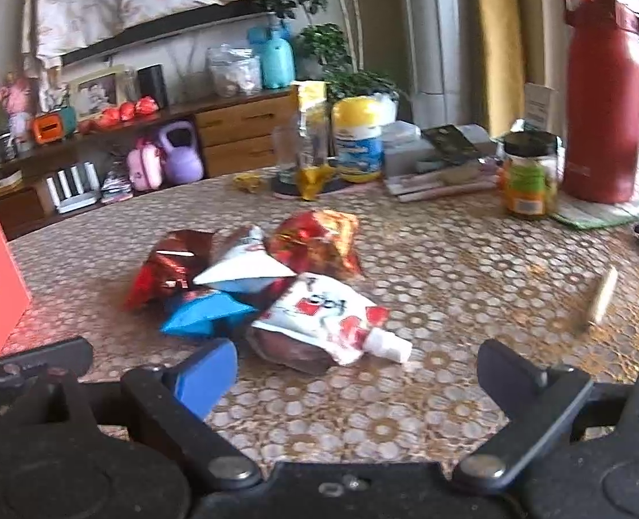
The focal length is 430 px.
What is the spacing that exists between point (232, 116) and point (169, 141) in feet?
1.03

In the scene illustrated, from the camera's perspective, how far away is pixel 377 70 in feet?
5.52

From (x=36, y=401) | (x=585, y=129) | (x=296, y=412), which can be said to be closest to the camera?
(x=36, y=401)

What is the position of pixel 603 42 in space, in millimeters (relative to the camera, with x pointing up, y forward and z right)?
(232, 336, 297)

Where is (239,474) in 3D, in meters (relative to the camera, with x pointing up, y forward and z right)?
(-0.031, 0.057, -0.012)

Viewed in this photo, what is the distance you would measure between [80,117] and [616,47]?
2079 millimetres

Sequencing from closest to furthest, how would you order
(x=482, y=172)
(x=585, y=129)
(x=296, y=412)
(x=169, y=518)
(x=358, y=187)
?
(x=169, y=518) < (x=296, y=412) < (x=585, y=129) < (x=482, y=172) < (x=358, y=187)

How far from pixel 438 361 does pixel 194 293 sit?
18.2 cm

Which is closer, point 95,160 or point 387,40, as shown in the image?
point 387,40

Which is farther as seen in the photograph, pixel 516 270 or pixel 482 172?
pixel 482 172

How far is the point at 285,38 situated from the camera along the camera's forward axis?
162.6 centimetres

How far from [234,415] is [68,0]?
81.01 inches

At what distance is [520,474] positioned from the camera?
0.175 feet

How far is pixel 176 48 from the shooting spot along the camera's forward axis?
171.6 centimetres

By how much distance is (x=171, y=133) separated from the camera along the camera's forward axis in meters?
1.65

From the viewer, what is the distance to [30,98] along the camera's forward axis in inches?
64.19

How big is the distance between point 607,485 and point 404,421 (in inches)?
7.71

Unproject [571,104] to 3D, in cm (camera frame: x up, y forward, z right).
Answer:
(17.7, 40.2, 28.4)

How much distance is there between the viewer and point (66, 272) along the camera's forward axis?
0.47 metres

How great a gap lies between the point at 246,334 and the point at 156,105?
1727 millimetres

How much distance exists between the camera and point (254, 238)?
0.34 metres

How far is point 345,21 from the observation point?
156.0 cm

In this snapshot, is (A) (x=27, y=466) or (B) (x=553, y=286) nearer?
(A) (x=27, y=466)
